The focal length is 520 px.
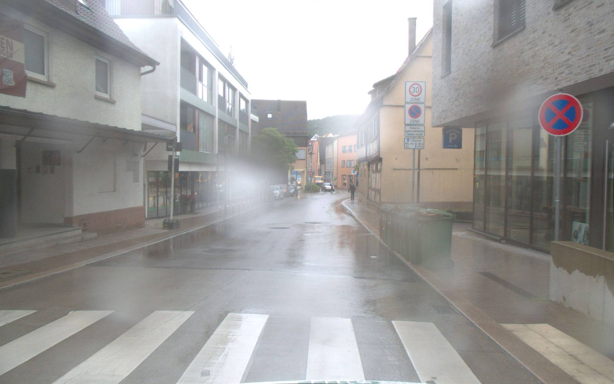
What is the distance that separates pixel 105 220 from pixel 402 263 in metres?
9.44

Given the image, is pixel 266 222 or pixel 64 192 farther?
pixel 266 222

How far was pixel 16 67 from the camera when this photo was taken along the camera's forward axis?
477 inches

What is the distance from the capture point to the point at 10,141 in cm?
1182

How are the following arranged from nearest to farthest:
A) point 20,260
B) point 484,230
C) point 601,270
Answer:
point 601,270, point 20,260, point 484,230

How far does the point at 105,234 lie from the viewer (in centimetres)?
1614

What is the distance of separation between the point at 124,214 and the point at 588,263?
14.7 metres

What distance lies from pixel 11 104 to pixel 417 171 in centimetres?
2245

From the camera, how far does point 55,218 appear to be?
47.3 ft

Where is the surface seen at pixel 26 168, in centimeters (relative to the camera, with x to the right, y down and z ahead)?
(-797, -54, 1440)

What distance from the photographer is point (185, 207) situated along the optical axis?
1200 inches

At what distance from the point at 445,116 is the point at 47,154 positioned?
11232 millimetres

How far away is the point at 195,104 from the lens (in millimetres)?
27825

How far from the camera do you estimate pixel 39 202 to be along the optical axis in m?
14.4

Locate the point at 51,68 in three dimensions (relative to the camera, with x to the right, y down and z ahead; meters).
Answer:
(-6.79, -2.99, 13.48)

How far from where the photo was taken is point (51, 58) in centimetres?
1348

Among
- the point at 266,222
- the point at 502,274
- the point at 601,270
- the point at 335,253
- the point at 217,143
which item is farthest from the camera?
the point at 217,143

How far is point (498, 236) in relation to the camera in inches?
595

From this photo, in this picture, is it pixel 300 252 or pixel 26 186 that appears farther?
pixel 26 186

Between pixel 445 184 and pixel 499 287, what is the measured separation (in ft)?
73.6

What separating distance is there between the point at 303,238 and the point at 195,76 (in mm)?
15770

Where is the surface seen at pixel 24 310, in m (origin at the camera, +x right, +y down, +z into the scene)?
(-7.90, 3.19, 14.20)

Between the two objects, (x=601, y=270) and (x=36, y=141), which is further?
(x=36, y=141)
